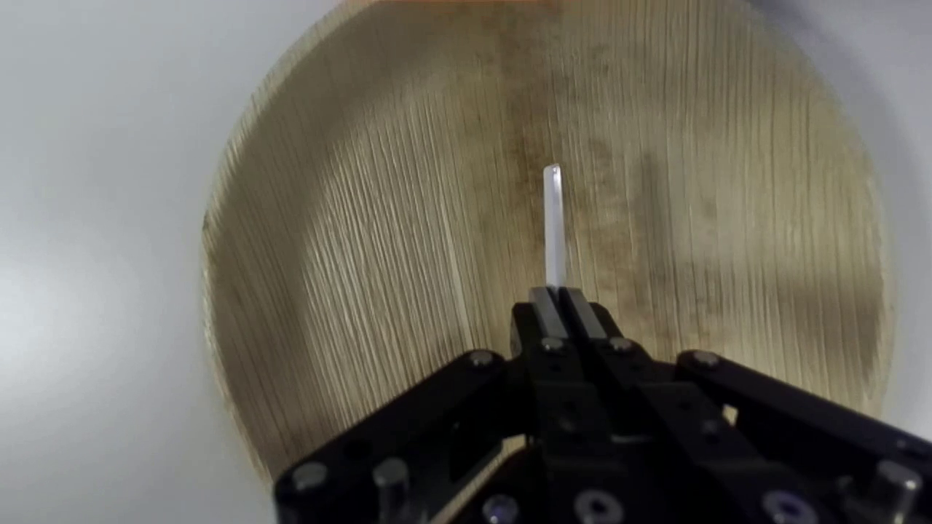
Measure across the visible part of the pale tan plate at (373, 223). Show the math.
Physical size ≈ 24.1 cm
Edge pixels: (205, 250), (872, 177)
Size in pixels = √((872 − 205)² + (250 − 177)²) = 671 px
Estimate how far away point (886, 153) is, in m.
0.195
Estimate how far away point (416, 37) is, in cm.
18.9
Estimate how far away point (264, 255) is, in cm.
20.3
